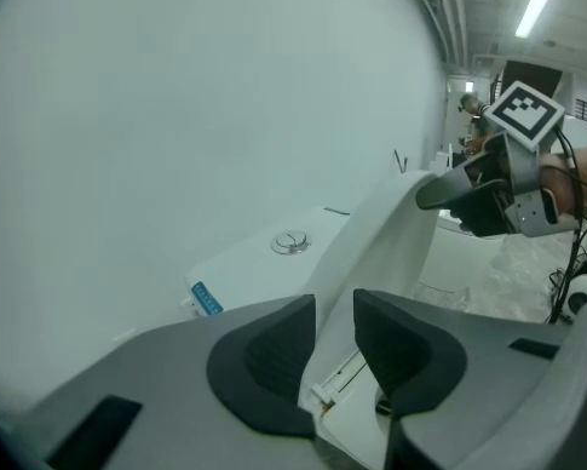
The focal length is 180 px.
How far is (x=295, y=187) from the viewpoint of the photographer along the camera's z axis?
27.97 inches

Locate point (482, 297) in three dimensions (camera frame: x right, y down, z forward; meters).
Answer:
(1.110, 0.443, 0.749)

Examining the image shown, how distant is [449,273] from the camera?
2.618ft

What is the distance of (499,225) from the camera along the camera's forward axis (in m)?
0.14

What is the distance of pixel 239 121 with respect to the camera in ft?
1.53

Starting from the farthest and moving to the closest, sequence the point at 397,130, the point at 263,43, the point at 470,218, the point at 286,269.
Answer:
the point at 397,130 > the point at 263,43 > the point at 286,269 > the point at 470,218

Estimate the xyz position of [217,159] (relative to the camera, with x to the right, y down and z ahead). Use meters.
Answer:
(-0.216, -0.200, 0.473)

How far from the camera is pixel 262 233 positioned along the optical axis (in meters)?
0.34

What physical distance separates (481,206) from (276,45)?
689mm

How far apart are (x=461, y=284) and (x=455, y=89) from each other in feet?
16.66

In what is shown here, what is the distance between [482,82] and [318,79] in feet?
17.53

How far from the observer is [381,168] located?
1.18 metres

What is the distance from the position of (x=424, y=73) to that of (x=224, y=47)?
2.30m

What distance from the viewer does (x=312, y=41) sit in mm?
465

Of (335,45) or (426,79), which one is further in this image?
(426,79)

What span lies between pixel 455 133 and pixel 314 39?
5064mm

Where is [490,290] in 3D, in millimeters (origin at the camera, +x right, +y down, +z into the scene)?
(1226, 424, 762)

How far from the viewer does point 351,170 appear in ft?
3.06

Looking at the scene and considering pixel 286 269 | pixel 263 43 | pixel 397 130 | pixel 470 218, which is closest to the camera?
pixel 470 218

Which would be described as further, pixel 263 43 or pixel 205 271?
pixel 263 43

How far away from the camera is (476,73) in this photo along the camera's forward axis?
180.3cm

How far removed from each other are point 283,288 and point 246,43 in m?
0.62

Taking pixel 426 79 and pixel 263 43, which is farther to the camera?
pixel 426 79
